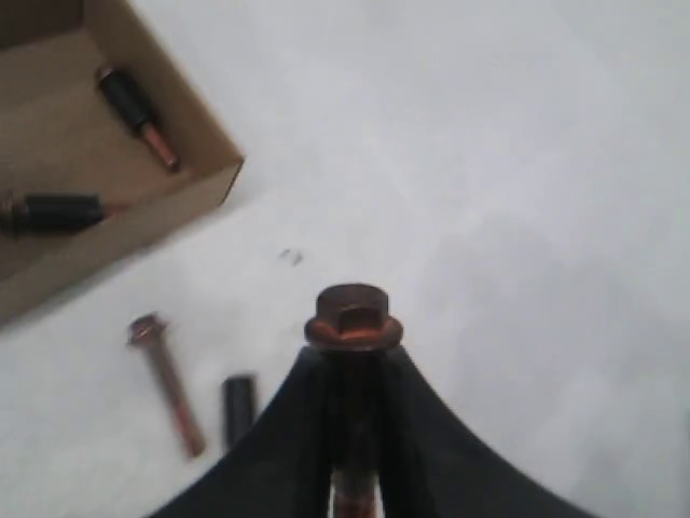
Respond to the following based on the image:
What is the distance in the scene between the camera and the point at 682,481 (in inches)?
17.23

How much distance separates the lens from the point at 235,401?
0.942ft

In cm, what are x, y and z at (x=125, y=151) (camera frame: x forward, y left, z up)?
(32.4, 13.3, 5.1)

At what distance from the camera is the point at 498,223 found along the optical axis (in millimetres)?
466

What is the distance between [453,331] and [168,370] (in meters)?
0.203

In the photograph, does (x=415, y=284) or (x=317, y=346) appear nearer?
(x=317, y=346)

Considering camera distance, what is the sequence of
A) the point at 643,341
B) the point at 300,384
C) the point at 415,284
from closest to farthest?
1. the point at 300,384
2. the point at 415,284
3. the point at 643,341

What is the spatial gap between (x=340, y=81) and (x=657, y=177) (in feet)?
1.367

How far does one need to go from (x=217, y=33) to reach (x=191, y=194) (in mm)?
175

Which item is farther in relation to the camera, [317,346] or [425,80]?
[425,80]

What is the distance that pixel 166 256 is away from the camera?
0.311 metres

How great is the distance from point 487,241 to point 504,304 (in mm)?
56

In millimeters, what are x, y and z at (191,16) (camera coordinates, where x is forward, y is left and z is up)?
(399, 115, 163)

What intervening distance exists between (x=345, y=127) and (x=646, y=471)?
0.363 m

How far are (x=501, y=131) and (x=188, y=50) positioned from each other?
30.4 centimetres

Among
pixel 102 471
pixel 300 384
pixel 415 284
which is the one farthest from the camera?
pixel 415 284

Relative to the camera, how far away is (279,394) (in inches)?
3.67

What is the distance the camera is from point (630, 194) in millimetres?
591

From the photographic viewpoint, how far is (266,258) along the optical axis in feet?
1.125

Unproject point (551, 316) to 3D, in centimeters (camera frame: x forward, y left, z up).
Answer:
(45.0, -17.3, -6.8)

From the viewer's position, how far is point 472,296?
1.365 feet

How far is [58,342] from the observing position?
266 millimetres

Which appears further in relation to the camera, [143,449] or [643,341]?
[643,341]
